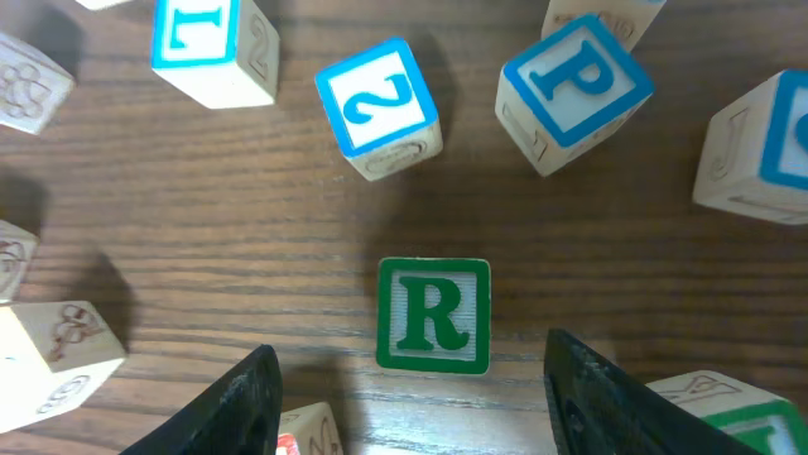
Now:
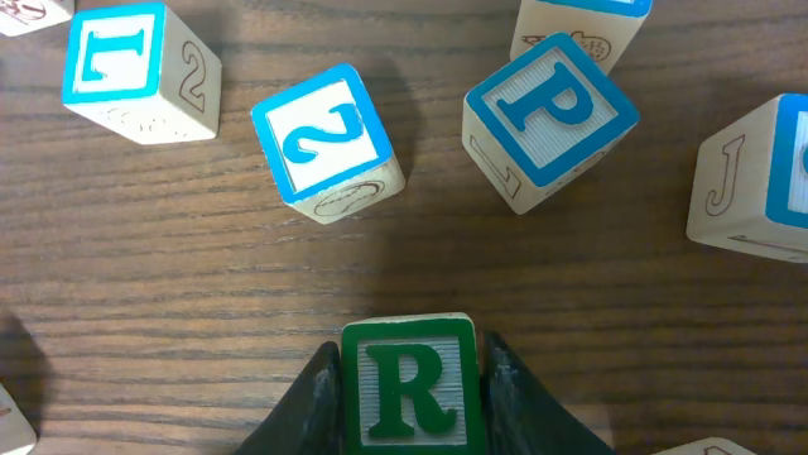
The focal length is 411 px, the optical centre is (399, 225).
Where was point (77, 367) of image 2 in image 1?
[157, 297]
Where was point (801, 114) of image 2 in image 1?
[798, 88]
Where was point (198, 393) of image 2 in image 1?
[260, 322]
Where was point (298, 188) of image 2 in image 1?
[356, 145]
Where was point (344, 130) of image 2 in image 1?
[396, 96]
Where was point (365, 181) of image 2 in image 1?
[412, 141]
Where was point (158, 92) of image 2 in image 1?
[234, 61]
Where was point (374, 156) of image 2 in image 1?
[421, 119]
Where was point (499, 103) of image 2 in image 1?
[531, 74]
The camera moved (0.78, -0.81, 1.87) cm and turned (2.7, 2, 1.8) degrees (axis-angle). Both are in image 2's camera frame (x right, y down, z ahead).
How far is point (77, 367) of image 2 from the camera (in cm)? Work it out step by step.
Same point in image 1: (157, 297)
Lens distortion: small
Without the rotation = (157, 297) rotated by (-2.7, -2, -1.8) degrees = (137, 327)
Disparity in x = 137 − 77 = 60 px
Pixels from centre = 137 − 399 = -262 px
Depth = (focal length × move right − pixels from centre × move ahead) ÷ disparity = (411 × 0.78 − (-262) × 1.87) ÷ 60 = (320.58 − (-489.94)) ÷ 60 = 810.52 ÷ 60 = 13.5 cm
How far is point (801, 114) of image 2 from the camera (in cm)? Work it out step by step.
Same point in image 1: (798, 88)
Lens distortion: small
Without the rotation = (798, 88) rotated by (-2.7, -2, -1.8) degrees = (762, 102)
Disparity in x = 762 − 801 = -39 px
Pixels from centre = 762 − 399 = 363 px
Depth = (focal length × move right − pixels from centre × move ahead) ÷ disparity = (411 × 0.78 − 363 × 1.87) ÷ (-39) = (320.58 − 678.81) ÷ (-39) = -358.23 ÷ (-39) = 9.2 cm
